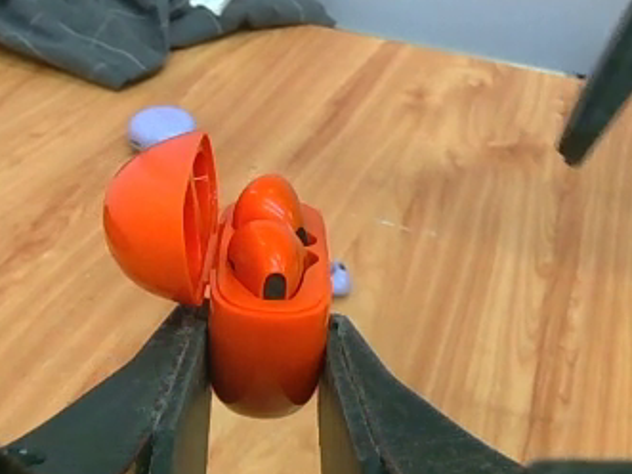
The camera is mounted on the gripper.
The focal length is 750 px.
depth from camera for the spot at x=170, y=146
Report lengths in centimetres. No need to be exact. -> ~13 centimetres.
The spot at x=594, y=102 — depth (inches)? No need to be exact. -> ~5 inches.
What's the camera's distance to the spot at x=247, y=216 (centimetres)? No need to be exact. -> ~13 centimetres.
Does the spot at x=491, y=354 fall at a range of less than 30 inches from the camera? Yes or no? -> Yes.
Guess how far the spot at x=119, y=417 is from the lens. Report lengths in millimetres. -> ~87 millimetres.
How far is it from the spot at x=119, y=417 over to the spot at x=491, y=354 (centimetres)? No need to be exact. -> ~33 centimetres.
